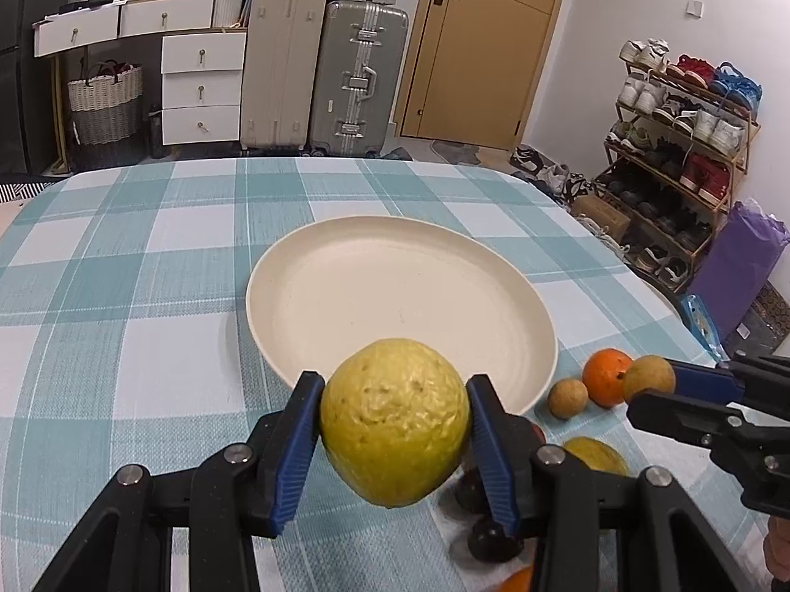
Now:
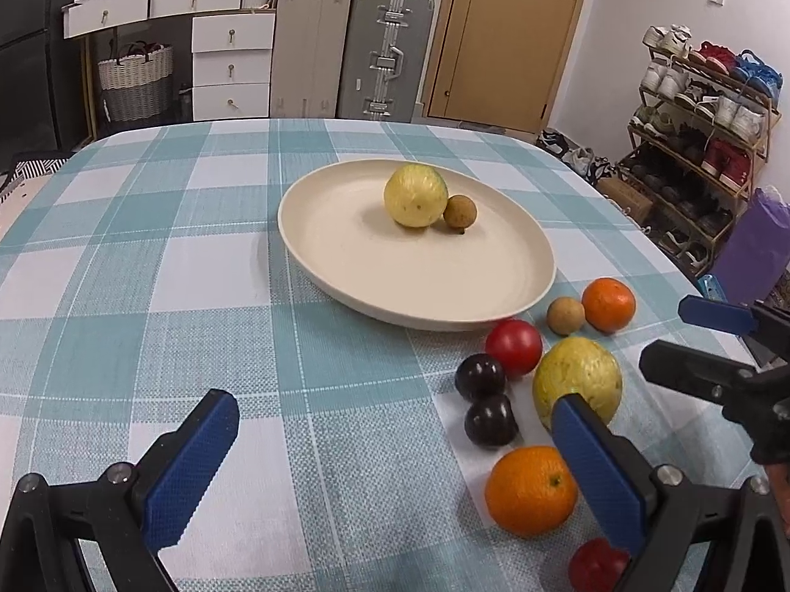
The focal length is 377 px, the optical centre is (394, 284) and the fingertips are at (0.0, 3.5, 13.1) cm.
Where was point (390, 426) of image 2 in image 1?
[388, 549]
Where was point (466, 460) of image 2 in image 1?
[470, 576]
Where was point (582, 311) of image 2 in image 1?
[585, 392]
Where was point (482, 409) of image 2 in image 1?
[487, 529]
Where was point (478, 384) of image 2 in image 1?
[481, 498]
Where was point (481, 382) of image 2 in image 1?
[485, 497]
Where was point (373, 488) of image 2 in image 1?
out of view
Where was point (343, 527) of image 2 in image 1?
out of view
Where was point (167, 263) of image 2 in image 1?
[127, 353]
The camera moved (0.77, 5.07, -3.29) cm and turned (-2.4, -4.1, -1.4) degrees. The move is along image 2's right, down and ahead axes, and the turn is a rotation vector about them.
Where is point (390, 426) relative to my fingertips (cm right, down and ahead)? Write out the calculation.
In image 1: (388, 549)
Lens distortion: too large to triangulate
Estimated depth ≈ 19.5 cm
Right of the camera ≈ -0.2 cm
Down from the camera ≈ 7.7 cm
From the fingertips = (right, down, depth) - fingertips = (-0.2, 7.7, 19.5) - (0.0, 3.5, 13.1) = (-0.2, 4.2, 6.4) cm
Is that point where the fingertips would close? no
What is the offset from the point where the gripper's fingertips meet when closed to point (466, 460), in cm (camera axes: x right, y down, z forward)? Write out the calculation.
In image 1: (470, 576)
Lens distortion: too large to triangulate
Estimated depth ≈ 18.5 cm
Right of the camera ≈ 3.9 cm
Down from the camera ≈ 9.5 cm
From the fingertips = (right, down, depth) - fingertips = (3.9, 9.5, 18.5) - (0.0, 3.5, 13.1) = (3.9, 6.0, 5.4) cm
Is that point where the fingertips would close? no
